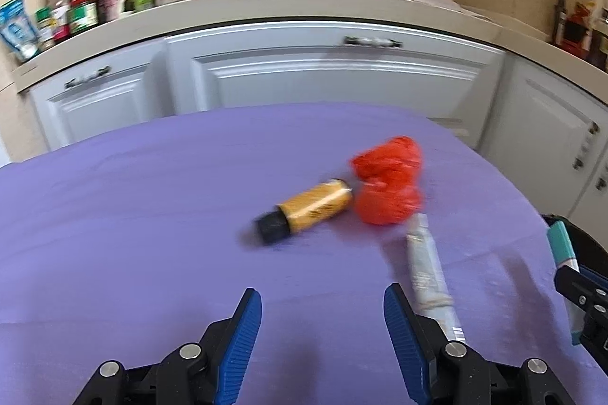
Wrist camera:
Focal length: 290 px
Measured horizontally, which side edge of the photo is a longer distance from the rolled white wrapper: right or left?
left
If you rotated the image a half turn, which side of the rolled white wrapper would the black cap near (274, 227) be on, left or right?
right
